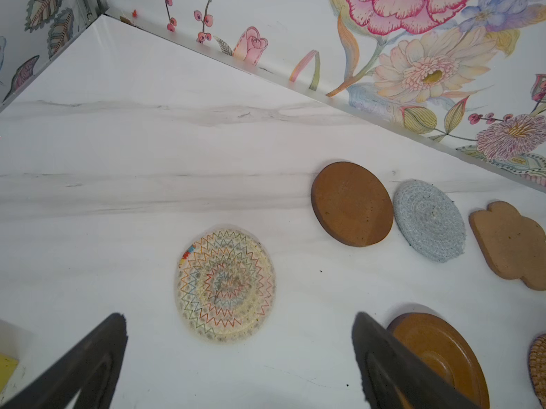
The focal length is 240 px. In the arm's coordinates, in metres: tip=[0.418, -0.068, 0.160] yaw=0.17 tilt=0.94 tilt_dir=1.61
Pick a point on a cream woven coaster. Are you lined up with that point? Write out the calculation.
Cream woven coaster: at (225, 284)
Where the gripper would land if lowered vertically: (212, 322)
Error right in the picture ≈ 0.012 m
Error up in the picture ≈ 0.032 m
Picture right, in the arm's axes = (cos(yaw), sin(yaw)) = (cos(0.17), sin(0.17)) = (0.986, 0.169)
Picture up, in the arm's axes = (-sin(yaw), cos(yaw)) = (-0.169, 0.986)
Move = error right · picture right + error up · picture up = 0.012 · (0.986, 0.169) + 0.032 · (-0.169, 0.986) = (0.006, 0.034) m
Goal = tip + move = (0.418, -0.068) + (0.006, 0.034) = (0.424, -0.034) m
Length of the move = √(0.006² + 0.034²) = 0.035 m
Lined up (within 0.02 m)? 0.035 ≥ 0.02, so no
